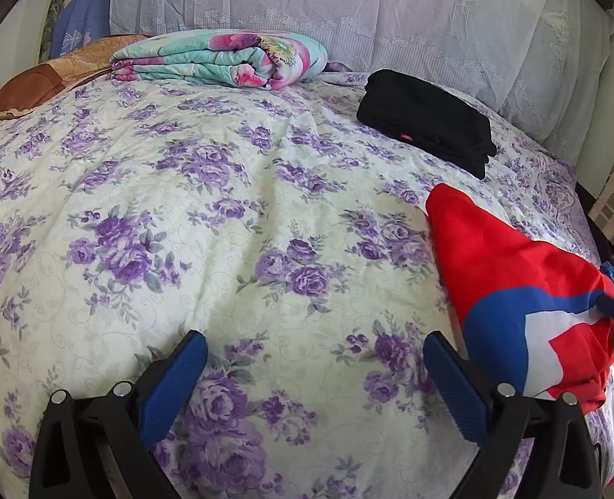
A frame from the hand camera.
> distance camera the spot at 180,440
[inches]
Roughly 2.6 inches from the viewpoint.
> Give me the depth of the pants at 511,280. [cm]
That's 12.4 centimetres.
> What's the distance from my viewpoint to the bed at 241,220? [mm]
The depth is 156 millimetres.
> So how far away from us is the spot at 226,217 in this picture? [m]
Roughly 0.151 metres from the viewpoint.
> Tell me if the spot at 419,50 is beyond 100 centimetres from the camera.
No
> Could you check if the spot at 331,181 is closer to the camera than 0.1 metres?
No
